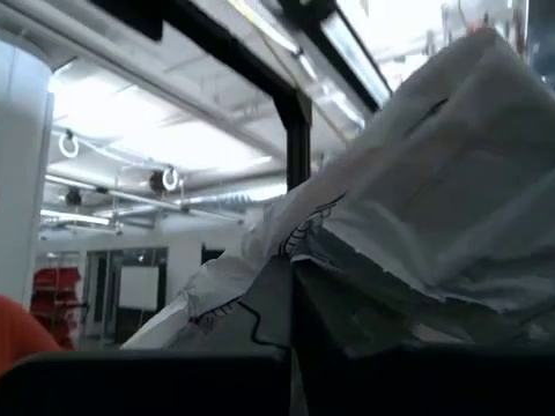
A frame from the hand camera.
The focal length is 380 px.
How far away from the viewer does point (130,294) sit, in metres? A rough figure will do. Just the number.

4.25

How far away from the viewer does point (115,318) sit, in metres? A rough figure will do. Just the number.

4.14

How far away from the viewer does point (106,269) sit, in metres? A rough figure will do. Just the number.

4.31

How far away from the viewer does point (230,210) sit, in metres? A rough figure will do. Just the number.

4.71

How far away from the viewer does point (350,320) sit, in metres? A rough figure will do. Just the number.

0.07

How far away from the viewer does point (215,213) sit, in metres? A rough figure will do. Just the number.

4.69

